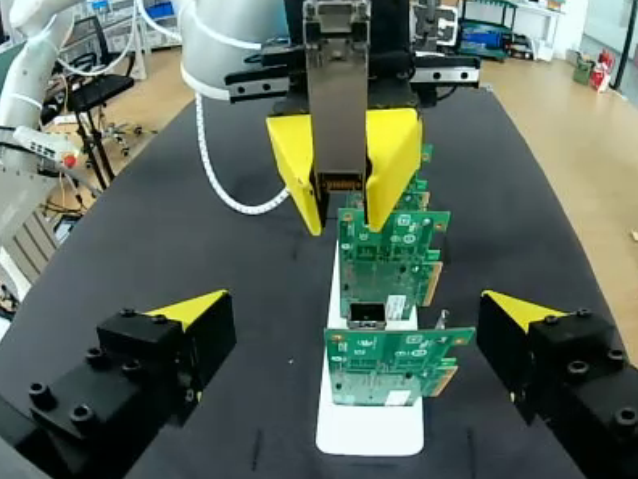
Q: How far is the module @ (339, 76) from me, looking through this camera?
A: 72 mm
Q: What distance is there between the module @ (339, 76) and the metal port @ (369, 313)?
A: 97 mm
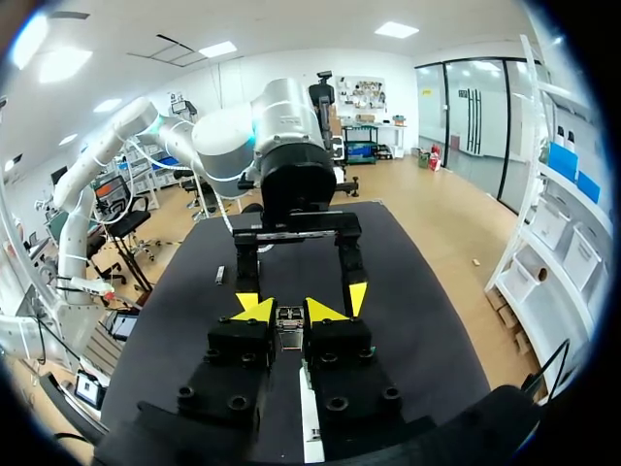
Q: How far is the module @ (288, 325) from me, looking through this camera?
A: 105 mm
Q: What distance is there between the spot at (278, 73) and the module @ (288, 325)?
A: 4286 mm
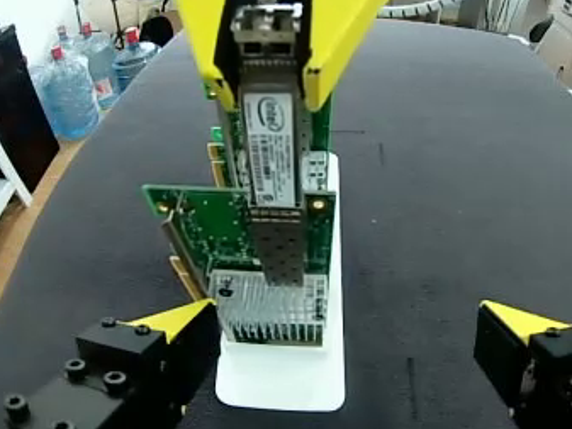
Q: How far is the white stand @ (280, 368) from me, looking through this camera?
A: 213 mm
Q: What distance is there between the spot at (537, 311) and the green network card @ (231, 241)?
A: 236 mm
